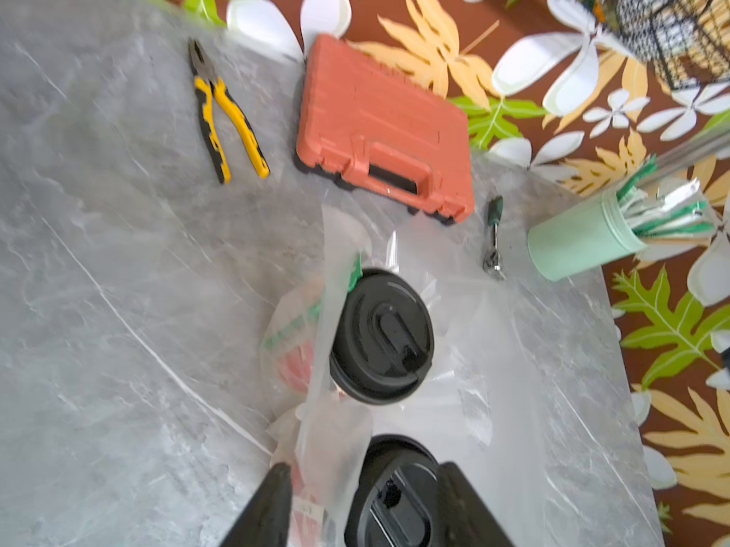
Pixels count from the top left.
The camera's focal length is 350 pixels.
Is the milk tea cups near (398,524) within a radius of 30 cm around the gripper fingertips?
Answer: yep
